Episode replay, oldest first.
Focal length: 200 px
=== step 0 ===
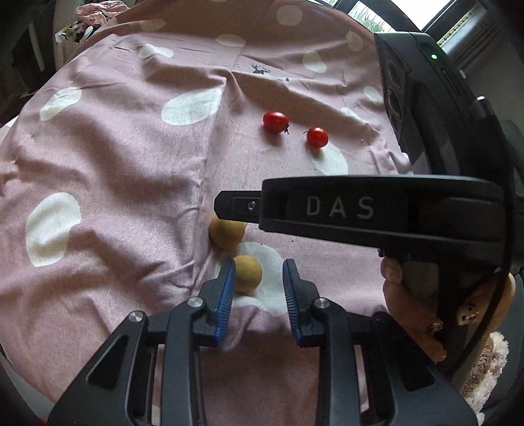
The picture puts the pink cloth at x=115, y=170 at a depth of 0.13 metres.
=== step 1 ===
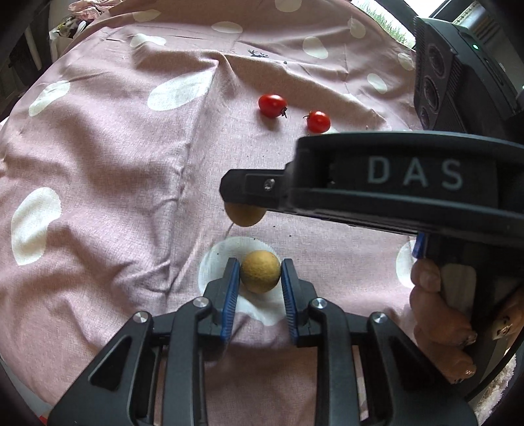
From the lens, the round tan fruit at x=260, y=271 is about 0.11 metres away.
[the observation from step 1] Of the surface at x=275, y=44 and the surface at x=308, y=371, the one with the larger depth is the surface at x=275, y=44.
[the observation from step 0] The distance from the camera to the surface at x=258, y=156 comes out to 0.20 metres.
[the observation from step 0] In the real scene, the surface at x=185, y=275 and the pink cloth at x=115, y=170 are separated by 0.10 metres, point to point.
